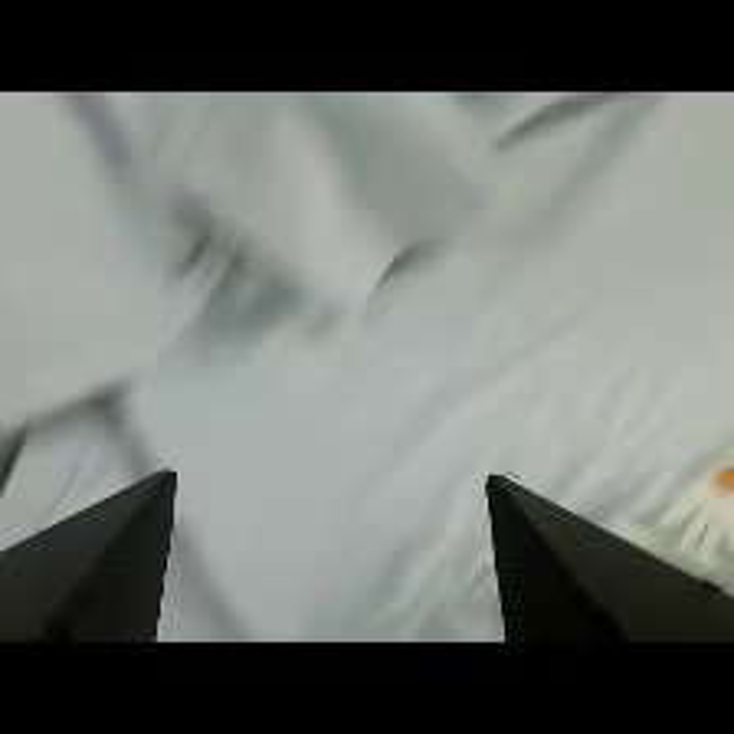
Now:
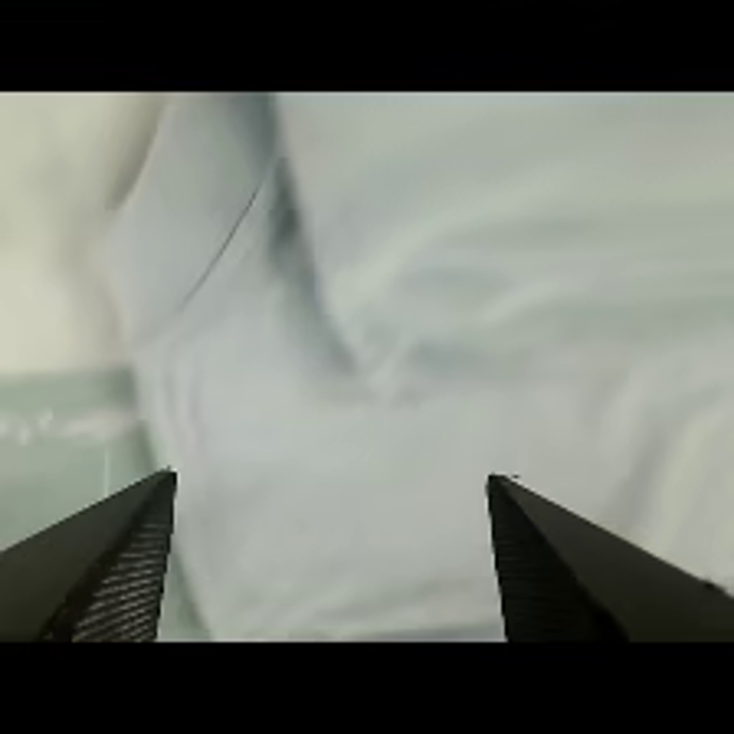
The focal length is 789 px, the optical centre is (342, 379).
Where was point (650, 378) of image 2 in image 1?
[263, 494]
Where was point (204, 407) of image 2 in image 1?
out of view
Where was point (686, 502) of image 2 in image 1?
[386, 573]
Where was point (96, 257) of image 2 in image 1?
out of view
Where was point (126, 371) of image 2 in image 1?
out of view
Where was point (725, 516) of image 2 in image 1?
[435, 571]
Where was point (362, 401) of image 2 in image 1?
hidden
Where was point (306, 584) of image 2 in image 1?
out of view
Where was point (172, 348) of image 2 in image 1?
out of view
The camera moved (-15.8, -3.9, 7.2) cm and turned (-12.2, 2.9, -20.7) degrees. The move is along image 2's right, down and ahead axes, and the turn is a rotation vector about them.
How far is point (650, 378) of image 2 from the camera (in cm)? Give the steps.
Match in image 1: (263, 494)
Lens distortion: small
Corrected for the turn = (263, 494) rotated by (12.2, -2.9, 20.7) degrees = (218, 286)
Shift in x = 218 − 650 = -432 px
Pixels from centre = 218 − 342 = -124 px
Depth = (focal length × move right − pixels from centre × move ahead) / shift = (789 × (-15.8) − (-124) × 7.2) / (-432) = (-12466.2 − (-892.8)) / (-432) = -11573.4 / (-432) = 26.8 cm
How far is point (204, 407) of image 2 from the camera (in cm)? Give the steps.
Match in image 1: out of view, so can't triangulate
Estimated depth ≈ 22.7 cm
